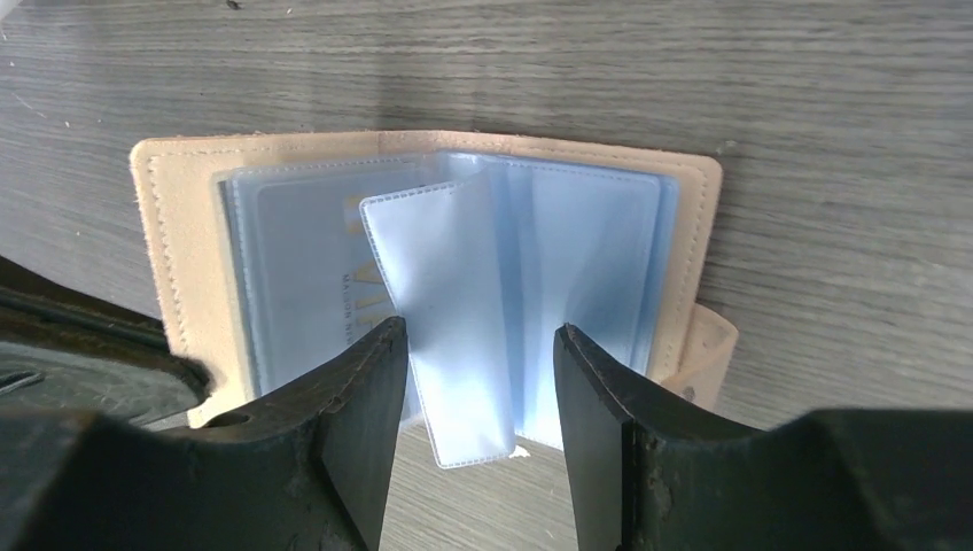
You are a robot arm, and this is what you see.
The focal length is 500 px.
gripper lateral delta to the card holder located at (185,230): left: 7 centimetres
